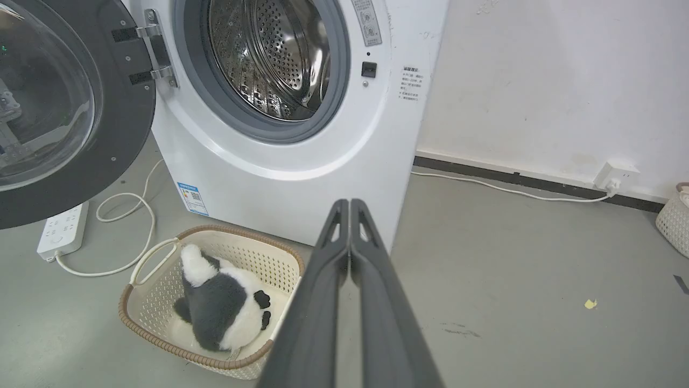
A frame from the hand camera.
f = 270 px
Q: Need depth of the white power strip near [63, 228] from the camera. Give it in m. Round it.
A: approximately 0.72 metres
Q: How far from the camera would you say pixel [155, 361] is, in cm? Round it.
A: approximately 50 centimetres
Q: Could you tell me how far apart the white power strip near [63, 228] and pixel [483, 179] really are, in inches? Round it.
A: approximately 54 inches
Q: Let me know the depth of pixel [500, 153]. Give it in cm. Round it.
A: approximately 95 centimetres
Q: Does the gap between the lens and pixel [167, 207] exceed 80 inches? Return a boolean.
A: false
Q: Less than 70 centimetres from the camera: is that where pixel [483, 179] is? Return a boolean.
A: false
